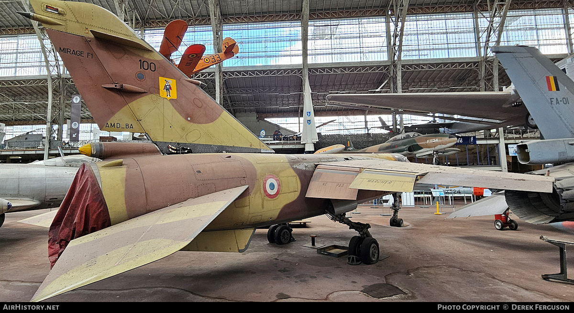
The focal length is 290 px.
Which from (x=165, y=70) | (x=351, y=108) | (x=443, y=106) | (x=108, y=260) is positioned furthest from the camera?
(x=351, y=108)

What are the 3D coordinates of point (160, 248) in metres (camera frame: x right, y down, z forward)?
(-1.16, 0.85, 2.69)

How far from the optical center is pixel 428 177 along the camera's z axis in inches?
194

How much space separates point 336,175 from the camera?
19.7 feet

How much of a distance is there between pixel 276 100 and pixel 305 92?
1200 cm

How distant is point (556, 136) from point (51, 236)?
10.5 m

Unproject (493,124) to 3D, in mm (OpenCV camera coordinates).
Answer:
(8471, -1293, 11953)

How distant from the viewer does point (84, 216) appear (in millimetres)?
3826

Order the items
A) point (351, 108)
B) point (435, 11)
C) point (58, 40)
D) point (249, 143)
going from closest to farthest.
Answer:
point (58, 40), point (249, 143), point (435, 11), point (351, 108)

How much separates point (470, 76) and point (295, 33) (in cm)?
1825

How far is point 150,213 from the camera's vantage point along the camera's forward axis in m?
4.05

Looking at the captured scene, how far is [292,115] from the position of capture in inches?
1531

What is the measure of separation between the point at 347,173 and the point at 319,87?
2643 centimetres

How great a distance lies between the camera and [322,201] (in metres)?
6.44

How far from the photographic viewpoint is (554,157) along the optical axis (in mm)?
6918

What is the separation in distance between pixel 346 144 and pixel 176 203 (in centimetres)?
2384

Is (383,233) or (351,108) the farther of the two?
(351,108)

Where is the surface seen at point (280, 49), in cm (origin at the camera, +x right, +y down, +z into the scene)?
(-60, -995, 2723)

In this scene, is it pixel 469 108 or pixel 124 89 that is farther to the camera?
pixel 469 108

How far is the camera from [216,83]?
986 inches

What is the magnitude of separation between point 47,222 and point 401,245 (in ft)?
26.0

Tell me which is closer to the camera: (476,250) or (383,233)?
(476,250)

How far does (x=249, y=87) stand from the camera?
31.5 metres
